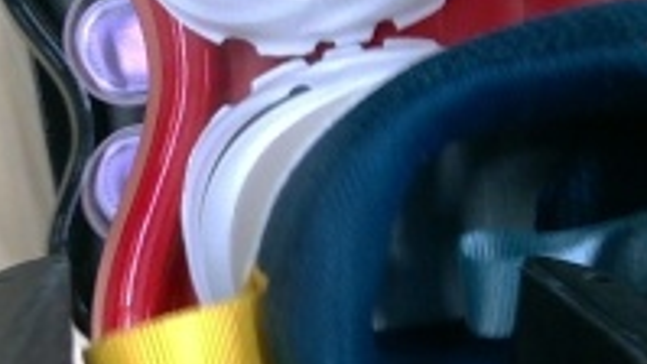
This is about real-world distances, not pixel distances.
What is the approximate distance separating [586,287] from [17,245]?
1.389ft

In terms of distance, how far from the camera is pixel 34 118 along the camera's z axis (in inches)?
17.74

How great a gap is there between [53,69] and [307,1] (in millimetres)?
239

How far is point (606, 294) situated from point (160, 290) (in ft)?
0.384

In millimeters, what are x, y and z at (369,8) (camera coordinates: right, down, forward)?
(9, -39, 168)

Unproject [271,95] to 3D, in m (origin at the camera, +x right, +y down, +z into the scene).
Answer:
(-0.013, -0.020, 0.172)

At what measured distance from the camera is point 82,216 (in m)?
0.361

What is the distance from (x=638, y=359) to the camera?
7.7 cm

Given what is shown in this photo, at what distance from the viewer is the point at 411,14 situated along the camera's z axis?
0.172 m

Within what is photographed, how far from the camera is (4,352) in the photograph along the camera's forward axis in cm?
7.3

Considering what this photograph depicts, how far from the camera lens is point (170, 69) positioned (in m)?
0.181

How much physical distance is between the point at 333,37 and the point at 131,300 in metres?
0.082

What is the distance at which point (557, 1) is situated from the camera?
0.171 metres

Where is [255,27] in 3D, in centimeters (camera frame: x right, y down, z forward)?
(-1.7, -3.6, 17.1)

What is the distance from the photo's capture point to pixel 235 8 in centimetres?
16.9

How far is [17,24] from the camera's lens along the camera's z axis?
355mm
